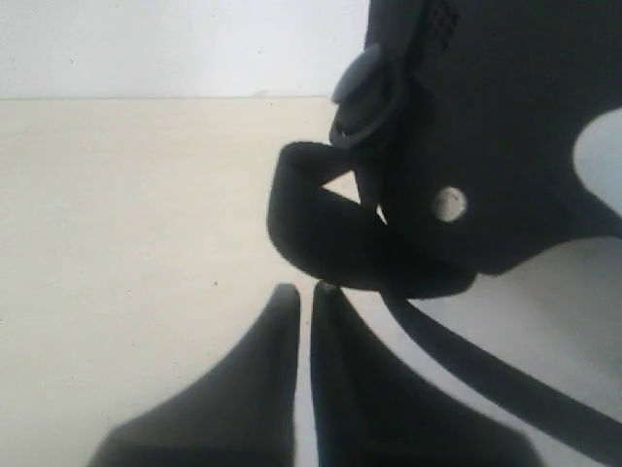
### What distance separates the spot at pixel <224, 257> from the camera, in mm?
449

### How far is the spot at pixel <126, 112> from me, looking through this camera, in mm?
563

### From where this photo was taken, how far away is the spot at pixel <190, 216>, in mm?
474

